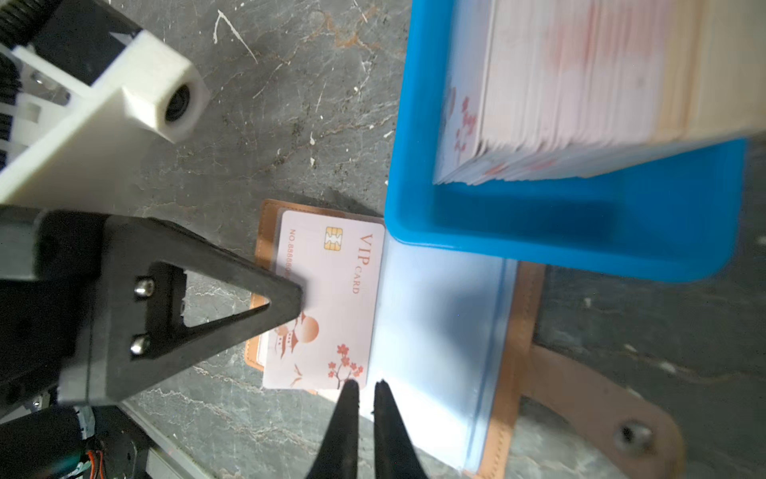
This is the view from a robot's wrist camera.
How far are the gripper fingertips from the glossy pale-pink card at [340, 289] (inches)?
roughly 2.3 inches
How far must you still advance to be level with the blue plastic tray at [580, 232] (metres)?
roughly 0.042 metres
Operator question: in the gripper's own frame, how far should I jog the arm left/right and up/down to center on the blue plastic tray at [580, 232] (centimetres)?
right by 8.9 centimetres / up by 4.0 centimetres
